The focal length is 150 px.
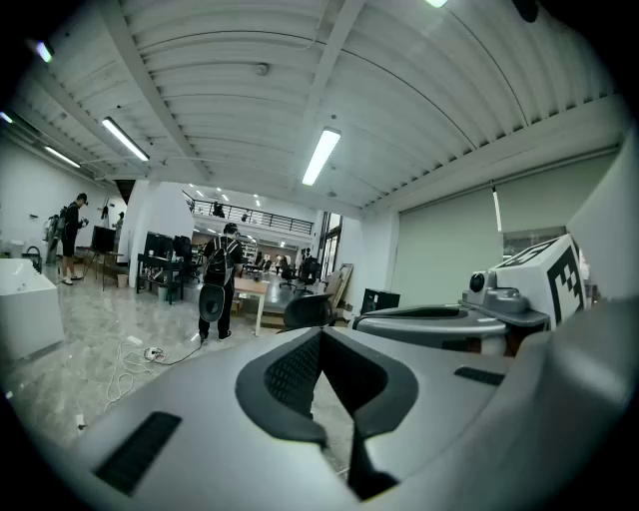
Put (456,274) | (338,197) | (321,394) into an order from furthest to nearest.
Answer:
(338,197) → (456,274) → (321,394)

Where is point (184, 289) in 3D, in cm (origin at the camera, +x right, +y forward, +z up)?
(-309.3, 271.4, -79.7)

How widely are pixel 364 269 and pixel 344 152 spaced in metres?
2.474

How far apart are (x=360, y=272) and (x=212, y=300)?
3.047m

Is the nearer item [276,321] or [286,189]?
[276,321]

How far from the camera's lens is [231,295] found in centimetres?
186.5

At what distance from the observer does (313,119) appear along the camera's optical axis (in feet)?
4.304

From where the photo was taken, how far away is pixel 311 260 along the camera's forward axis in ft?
15.605

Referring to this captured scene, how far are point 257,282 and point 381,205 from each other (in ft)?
10.081

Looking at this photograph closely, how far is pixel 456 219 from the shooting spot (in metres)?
1.735

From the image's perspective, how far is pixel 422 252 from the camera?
227.7cm

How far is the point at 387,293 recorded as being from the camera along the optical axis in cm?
208.3

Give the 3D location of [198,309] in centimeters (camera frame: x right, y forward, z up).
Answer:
(-247.9, 248.8, -112.1)

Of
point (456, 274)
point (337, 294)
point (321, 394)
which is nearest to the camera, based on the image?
point (321, 394)

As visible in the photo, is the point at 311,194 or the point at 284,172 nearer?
the point at 284,172

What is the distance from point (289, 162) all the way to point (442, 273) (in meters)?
3.027

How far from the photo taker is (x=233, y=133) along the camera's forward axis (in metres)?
1.620

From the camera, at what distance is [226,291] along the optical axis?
70.82 inches

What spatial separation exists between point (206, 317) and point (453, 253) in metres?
3.432

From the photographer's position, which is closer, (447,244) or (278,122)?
(278,122)

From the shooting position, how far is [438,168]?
1681mm

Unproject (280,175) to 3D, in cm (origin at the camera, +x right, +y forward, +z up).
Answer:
(-78.6, 273.3, 158.9)

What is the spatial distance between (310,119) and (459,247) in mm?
2506
